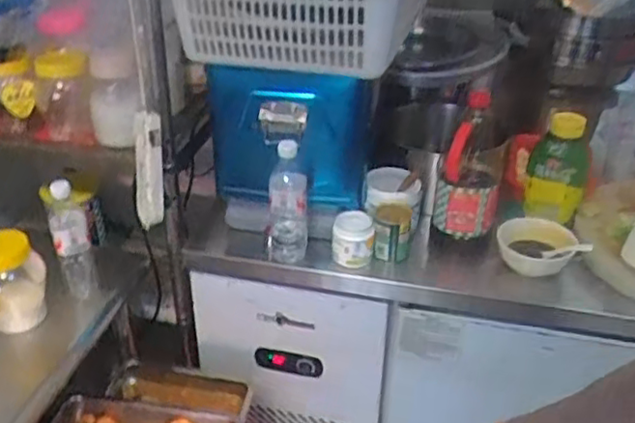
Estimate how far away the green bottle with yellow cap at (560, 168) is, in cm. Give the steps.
Edges: (570, 111), (548, 219)
Actual span across the line of sight: about 18.8 cm
Span in the image = sqrt((570 - 548)^2 + (219 - 111)^2) = 110 px
Focal length: about 660 px
Depth = focal length * actual span / span in the image = 660 * 18.8 / 110 = 112.8 cm
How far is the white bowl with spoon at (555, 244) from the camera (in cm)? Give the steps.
Edges: (497, 245), (592, 245)
Actual span across the line of sight: about 16.3 cm
Span in the image = 592 - 497 = 95 px
Depth = focal length * actual span / span in the image = 660 * 16.3 / 95 = 113.2 cm
